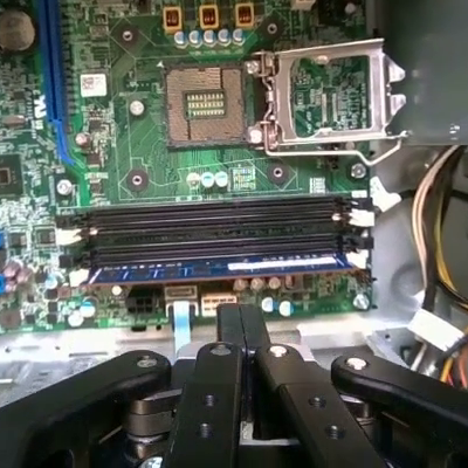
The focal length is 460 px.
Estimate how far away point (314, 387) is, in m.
0.10
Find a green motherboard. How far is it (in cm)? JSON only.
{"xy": [133, 157], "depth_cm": 24.6}
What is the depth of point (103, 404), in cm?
9.8
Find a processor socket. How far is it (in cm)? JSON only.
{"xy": [207, 105], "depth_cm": 24.2}
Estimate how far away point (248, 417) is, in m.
0.12
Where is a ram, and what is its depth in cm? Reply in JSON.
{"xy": [217, 270], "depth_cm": 23.2}
